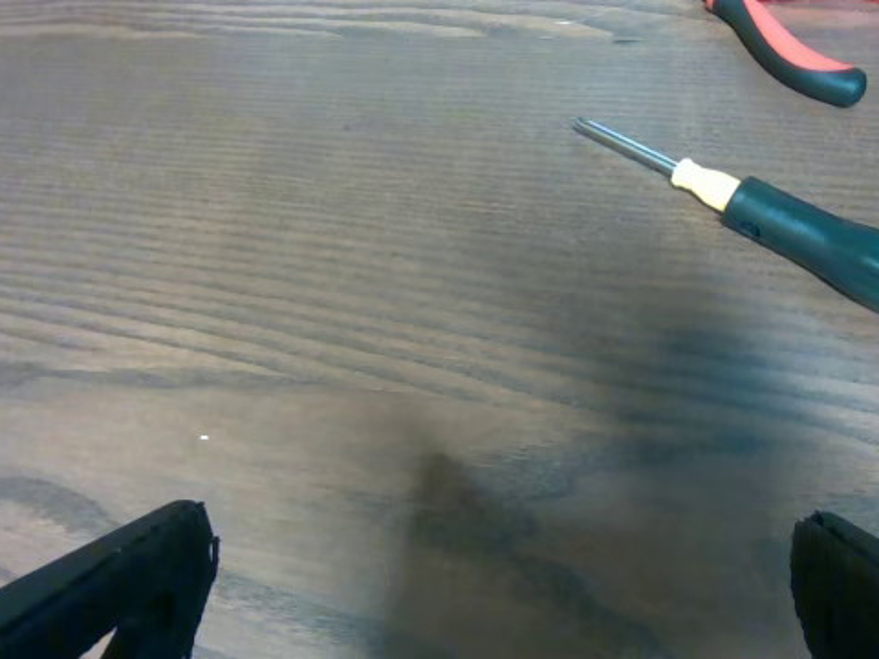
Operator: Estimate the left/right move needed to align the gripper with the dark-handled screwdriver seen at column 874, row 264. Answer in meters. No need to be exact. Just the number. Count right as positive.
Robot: +0.11
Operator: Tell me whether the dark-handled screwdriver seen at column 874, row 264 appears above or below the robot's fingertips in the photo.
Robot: above
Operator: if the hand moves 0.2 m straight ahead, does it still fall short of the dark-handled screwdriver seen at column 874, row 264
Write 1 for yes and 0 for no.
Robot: 0
